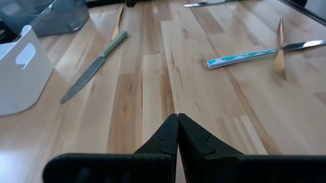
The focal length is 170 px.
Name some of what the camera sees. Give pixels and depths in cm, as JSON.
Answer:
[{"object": "teal-handled knife", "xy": [244, 57], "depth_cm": 26.2}]

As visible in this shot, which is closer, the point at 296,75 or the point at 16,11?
the point at 296,75

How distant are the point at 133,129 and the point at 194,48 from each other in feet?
0.629

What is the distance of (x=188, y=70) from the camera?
0.268m

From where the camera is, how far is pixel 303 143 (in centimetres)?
16.6

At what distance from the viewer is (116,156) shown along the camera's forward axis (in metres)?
0.035

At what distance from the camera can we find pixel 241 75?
9.63 inches

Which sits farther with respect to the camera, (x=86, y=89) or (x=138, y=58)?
(x=138, y=58)

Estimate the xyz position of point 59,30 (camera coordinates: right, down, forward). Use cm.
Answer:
(-27.1, -16.3, 42.4)

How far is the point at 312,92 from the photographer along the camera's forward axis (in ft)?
0.682

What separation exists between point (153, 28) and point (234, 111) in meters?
0.280

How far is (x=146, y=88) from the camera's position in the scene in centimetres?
25.1

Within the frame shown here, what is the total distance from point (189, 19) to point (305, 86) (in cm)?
28.2

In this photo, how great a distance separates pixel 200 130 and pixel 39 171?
0.647ft

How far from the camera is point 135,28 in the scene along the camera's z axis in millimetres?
399

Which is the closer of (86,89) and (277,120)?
(277,120)

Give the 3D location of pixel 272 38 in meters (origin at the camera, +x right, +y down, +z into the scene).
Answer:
(0.201, -0.103, 0.302)

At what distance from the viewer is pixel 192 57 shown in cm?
29.0
